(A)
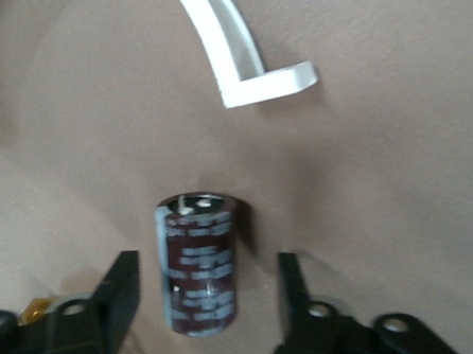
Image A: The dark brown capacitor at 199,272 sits 147 millimetres from the camera.
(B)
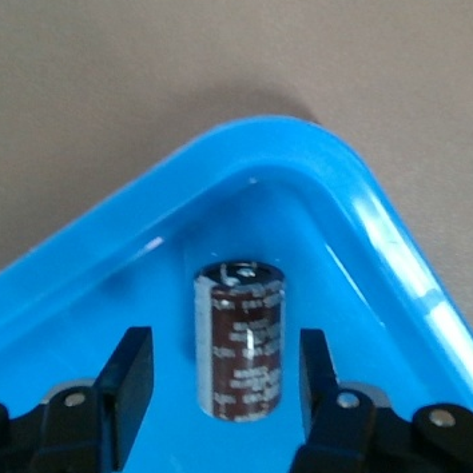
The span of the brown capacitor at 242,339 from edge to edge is 28 millimetres.
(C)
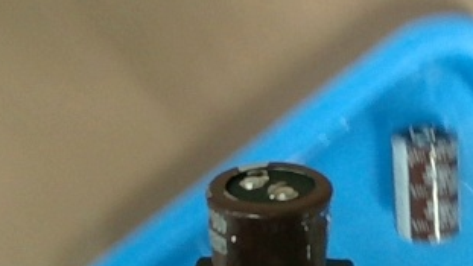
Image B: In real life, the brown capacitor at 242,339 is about 52 millimetres long.
